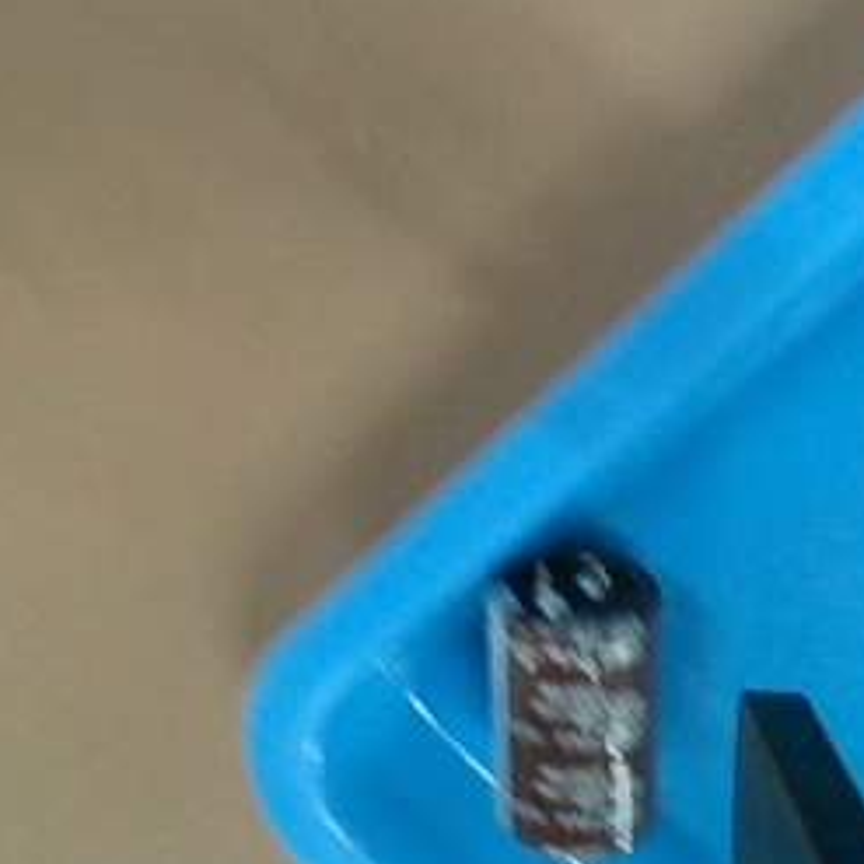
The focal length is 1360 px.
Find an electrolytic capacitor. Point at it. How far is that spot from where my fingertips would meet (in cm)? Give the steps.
Where the fingertips would meet: pixel (335, 765), depth ≈ 16.4 cm
Electrolytic capacitor: pixel (575, 701), depth ≈ 22.7 cm
Forward = object depth - fingertip depth = 22.7 - 16.4 = 6.3 cm
Right of the fingertips ≈ 3.6 cm
Down from the fingertips ≈ 1.3 cm
Distance = √(forward² + right² + down²) = √(6.3² + 3.6² + 1.3²) = 7.4 cm
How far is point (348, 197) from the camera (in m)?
0.247
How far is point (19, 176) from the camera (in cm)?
26.7
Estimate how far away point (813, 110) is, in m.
0.218
